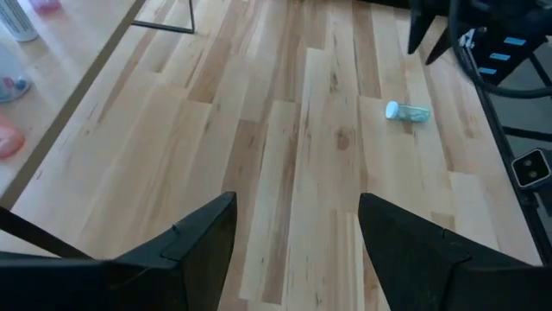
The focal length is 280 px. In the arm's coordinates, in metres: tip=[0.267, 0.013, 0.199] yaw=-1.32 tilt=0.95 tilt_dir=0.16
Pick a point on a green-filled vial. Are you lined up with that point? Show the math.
Green-filled vial: at (399, 111)
Spot straight below the gripper: (264, 293)
Error right in the image ≈ 0.201 m
Error up in the image ≈ 0.253 m
Image right, in the arm's axes = (cos(yaw), sin(yaw)) = (cos(-1.32), sin(-1.32)) = (0.248, -0.969)
Image up, in the arm's axes = (-sin(yaw), cos(yaw)) = (0.969, 0.248)
Move = error right × image right + error up × image up = 0.201 × (0.248, -0.969) + 0.253 × (0.969, 0.248) = (0.295, -0.132) m
Goal = tip + move = (0.267, 0.013) + (0.295, -0.132) = (0.562, -0.119) m
Length of the move = √(0.295² + (-0.132)²) = 0.323 m
Lined up (within 0.02 m)? 0.323 ≥ 0.02, so no
